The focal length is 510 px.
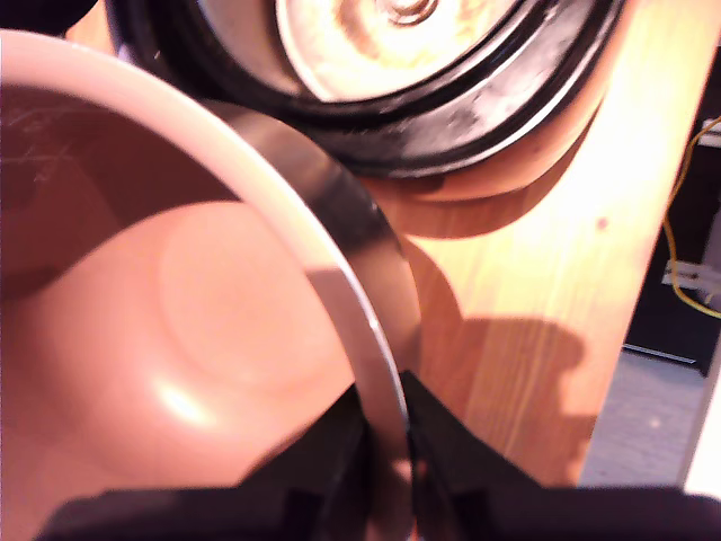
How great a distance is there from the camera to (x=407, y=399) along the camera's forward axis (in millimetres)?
113

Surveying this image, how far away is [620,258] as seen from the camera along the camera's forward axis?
35.2 cm

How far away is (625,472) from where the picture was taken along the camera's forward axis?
1.05 m

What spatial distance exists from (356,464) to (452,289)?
29.9 cm

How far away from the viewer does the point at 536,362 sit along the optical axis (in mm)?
373

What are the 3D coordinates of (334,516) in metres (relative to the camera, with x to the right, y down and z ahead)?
(-0.005, 0.040, 0.082)

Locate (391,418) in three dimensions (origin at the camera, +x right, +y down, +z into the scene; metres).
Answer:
(0.006, 0.031, 0.104)

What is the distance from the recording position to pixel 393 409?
0.10m

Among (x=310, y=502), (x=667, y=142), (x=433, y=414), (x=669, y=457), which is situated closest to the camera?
(x=310, y=502)

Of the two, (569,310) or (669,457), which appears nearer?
(569,310)

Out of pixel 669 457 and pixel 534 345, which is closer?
pixel 534 345

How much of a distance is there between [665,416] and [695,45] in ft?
2.97

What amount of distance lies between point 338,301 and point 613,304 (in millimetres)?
314

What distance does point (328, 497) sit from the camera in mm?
78

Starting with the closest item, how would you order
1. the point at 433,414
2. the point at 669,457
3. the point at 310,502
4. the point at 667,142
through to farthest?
the point at 310,502
the point at 433,414
the point at 667,142
the point at 669,457

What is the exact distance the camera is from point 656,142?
34.2 centimetres

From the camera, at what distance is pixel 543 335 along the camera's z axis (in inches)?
14.57

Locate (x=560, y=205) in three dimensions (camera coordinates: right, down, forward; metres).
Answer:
(0.139, -0.045, 0.363)

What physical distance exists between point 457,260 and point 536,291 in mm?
61

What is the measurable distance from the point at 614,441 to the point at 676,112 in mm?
908

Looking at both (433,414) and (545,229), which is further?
(545,229)

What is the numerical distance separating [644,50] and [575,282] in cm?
16.1

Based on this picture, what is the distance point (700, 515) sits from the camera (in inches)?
2.08
